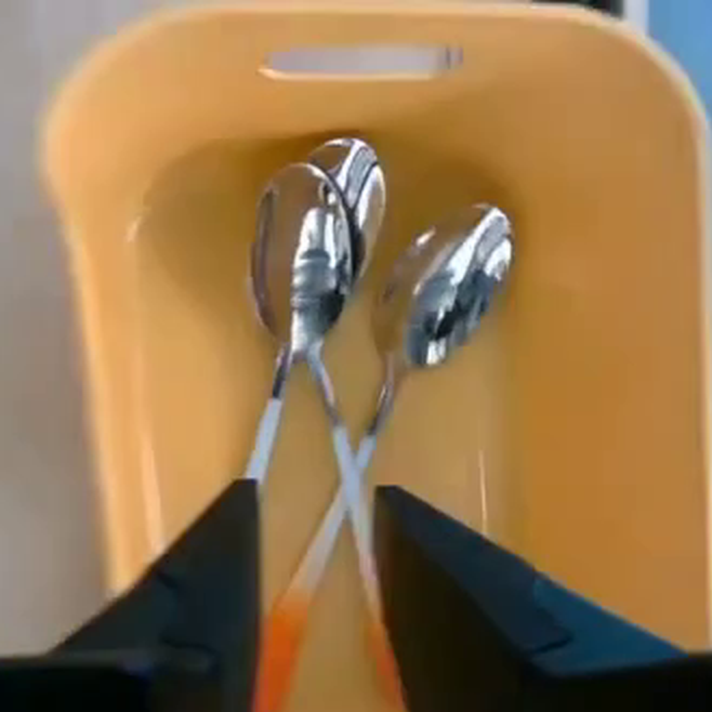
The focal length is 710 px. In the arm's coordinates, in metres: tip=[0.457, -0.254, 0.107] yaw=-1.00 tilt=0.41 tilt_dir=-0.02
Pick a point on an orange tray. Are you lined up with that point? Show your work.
Orange tray: at (550, 436)
Where the gripper would land: (219, 443)
Error right in the picture ≈ 0.097 m
Error up in the picture ≈ 0.003 m
Picture right, in the arm's axes = (cos(yaw), sin(yaw)) = (cos(-1.00), sin(-1.00)) = (0.540, -0.841)
Picture up, in the arm's axes = (-sin(yaw), cos(yaw)) = (0.841, 0.540)
Move = error right × picture right + error up × picture up = 0.097 × (0.540, -0.841) + 0.003 × (0.841, 0.540) = (0.055, -0.080) m
Target = tip + move = (0.457, -0.254) + (0.055, -0.080) = (0.512, -0.334) m
Distance to move = √(0.055² + (-0.080)²) = 0.097 m
Lined up (within 0.02 m)? 0.097 ≥ 0.02, so no
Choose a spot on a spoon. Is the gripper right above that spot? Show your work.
Spoon: at (451, 271)
Where the gripper would land: (219, 443)
Error right in the picture ≈ 0.065 m
Error up in the picture ≈ 0.051 m
Picture right, in the arm's axes = (cos(yaw), sin(yaw)) = (cos(-1.00), sin(-1.00)) = (0.540, -0.841)
Picture up, in the arm's axes = (-sin(yaw), cos(yaw)) = (0.841, 0.540)
Move = error right × picture right + error up × picture up = 0.065 × (0.540, -0.841) + 0.051 × (0.841, 0.540) = (0.078, -0.027) m
Target = tip + move = (0.457, -0.254) + (0.078, -0.027) = (0.535, -0.281) m
Distance to move = √(0.078² + (-0.027)²) = 0.083 m
Lined up (within 0.02 m)? 0.083 ≥ 0.02, so no
